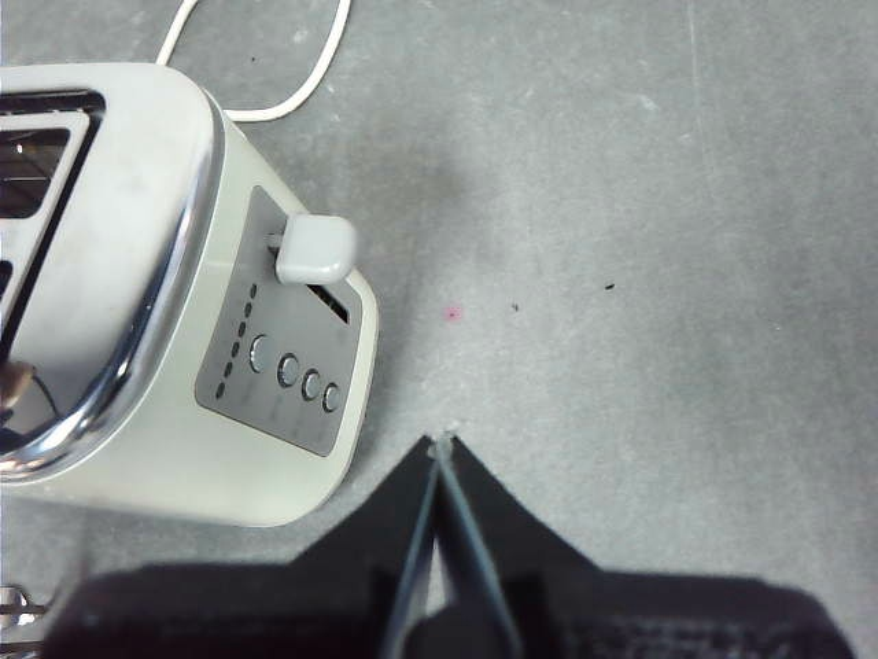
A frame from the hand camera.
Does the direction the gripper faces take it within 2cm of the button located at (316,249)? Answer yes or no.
no
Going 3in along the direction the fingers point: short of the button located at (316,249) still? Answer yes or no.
yes
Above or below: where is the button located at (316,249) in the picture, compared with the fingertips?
above
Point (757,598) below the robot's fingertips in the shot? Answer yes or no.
yes
